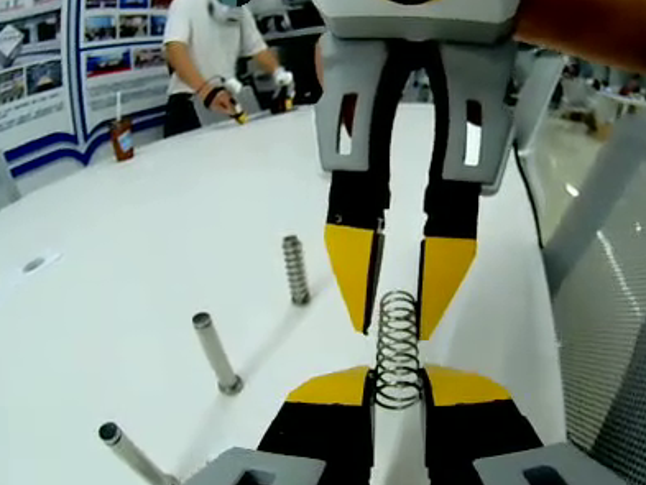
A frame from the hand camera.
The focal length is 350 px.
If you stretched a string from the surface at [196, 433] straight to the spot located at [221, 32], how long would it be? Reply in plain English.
The segment joining the surface at [196, 433] and the spot located at [221, 32] has a length of 153.8cm.

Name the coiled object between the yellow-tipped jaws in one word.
Spring

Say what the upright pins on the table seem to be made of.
They seem to be made of shiny metal.

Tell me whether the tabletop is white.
Yes, the tabletop is white.

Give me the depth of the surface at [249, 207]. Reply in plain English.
The surface at [249, 207] lies at roughly 48.5cm from the camera.

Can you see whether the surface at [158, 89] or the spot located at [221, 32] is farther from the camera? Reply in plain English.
Comparing the spot located at [221, 32] and the surface at [158, 89], the more distant object is the surface at [158, 89].

